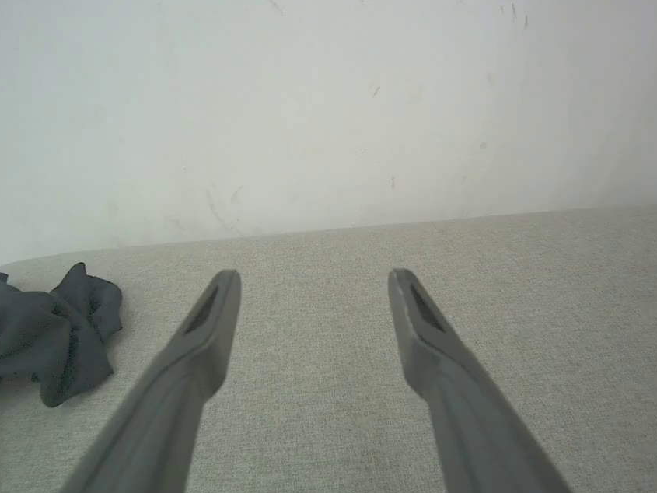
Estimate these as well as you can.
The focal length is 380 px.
1. Which one is farther, camera-wise: the point at [634, 282] or the point at [491, 158]?
point at [491, 158]
2. Say the depth of the point at [102, 119]. I need it in cm. A rough figure will do. Digits only.
47
3. Camera-to-point at [599, 361] range? I need it in cm. A rough figure will do. Digits only.
25
4. Guess how far the point at [352, 301] is from the lens. I need it in cm. A rough figure will do. Digits only.
32
5. camera to the point at [279, 146] distance pls
I need it in cm. A rough figure will do. Digits only.
51
6. Estimate the distance between the camera and the point at [40, 283]. I need it in cm. A rough figure will do. Digits only.
38
7. Please determine how far apart the point at [352, 301] and the point at [491, 158] are. I need it in cm. A rough figure will do. Digits only.
35
